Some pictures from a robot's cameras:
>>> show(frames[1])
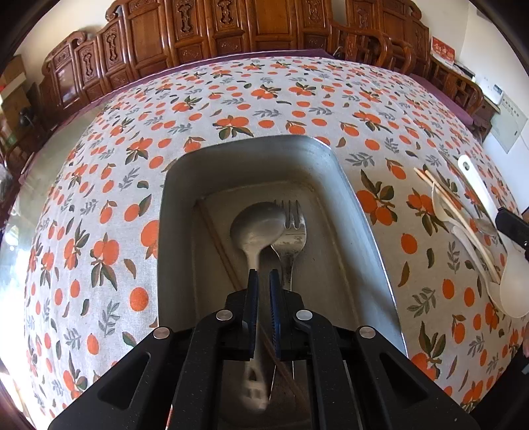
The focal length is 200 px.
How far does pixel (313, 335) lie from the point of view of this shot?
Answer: 6.7 cm
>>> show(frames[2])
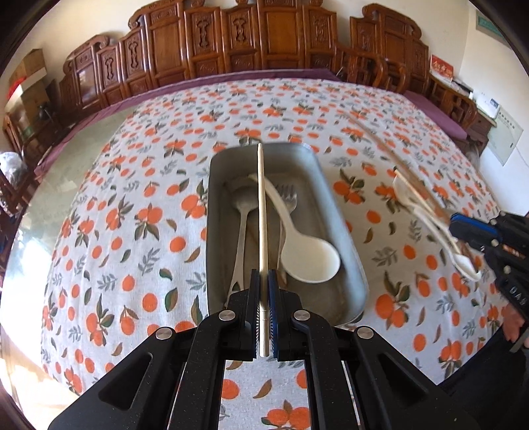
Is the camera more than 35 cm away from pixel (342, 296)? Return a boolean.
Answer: False
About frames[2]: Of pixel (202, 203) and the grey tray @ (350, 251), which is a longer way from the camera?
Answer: Pixel (202, 203)
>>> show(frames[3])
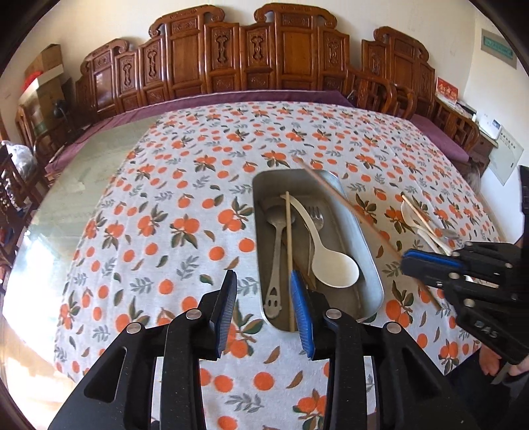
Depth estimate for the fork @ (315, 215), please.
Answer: 28.1 cm
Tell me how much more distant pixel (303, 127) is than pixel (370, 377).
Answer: 32.8 cm
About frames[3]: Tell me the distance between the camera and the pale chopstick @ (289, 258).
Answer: 24.3 cm
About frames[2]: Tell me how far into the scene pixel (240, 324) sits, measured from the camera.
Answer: 7.9 cm
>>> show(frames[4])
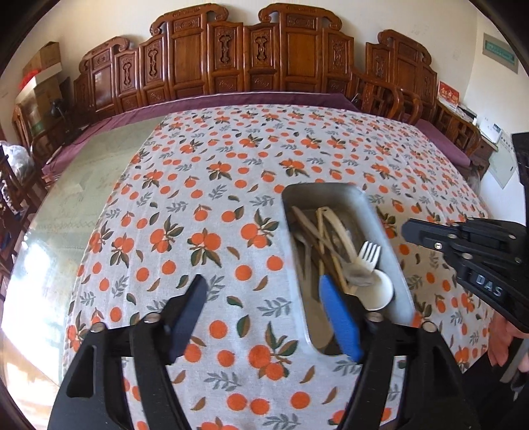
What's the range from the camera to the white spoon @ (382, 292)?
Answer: 19.7 cm
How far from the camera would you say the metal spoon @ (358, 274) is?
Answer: 22.2 cm
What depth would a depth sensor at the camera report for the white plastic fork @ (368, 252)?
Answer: 22.8 cm
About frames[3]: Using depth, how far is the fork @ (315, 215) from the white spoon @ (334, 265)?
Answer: 8.2 cm
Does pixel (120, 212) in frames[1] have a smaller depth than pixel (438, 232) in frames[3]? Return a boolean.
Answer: True
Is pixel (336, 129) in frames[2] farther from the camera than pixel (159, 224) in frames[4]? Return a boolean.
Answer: True
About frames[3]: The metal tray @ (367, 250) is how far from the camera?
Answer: 19.9 cm
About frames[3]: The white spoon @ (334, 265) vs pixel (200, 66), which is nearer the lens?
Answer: The white spoon @ (334, 265)
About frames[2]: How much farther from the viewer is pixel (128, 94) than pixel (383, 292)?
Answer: 76.7 cm
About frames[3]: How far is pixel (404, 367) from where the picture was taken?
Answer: 4.4 cm
